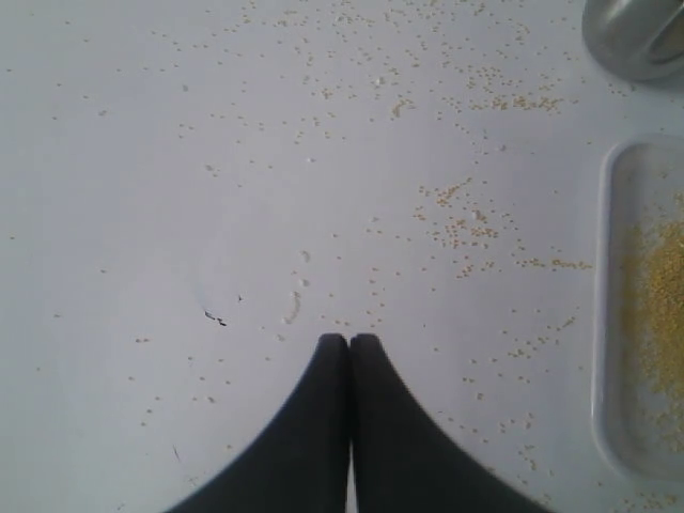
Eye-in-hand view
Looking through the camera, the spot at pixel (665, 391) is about 28 cm away.
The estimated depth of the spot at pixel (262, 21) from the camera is 35 cm.
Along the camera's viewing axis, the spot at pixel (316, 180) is 32 cm out.
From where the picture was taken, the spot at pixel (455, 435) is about 28 cm away.
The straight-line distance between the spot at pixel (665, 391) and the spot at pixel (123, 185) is 32 cm.
